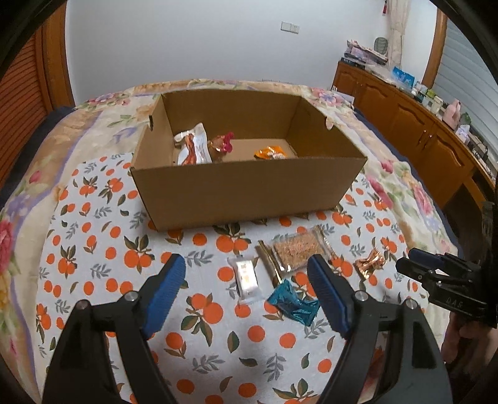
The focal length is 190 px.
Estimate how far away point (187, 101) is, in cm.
32.8
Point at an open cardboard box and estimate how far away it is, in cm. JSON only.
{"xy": [249, 189], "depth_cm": 22.7}
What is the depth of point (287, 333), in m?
0.19
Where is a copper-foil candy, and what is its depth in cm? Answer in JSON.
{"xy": [370, 263], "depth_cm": 25.2}
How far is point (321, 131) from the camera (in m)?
0.33
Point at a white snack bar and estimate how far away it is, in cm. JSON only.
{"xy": [246, 280], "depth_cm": 22.0}
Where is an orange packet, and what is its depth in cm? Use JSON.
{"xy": [271, 153], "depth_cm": 38.4}
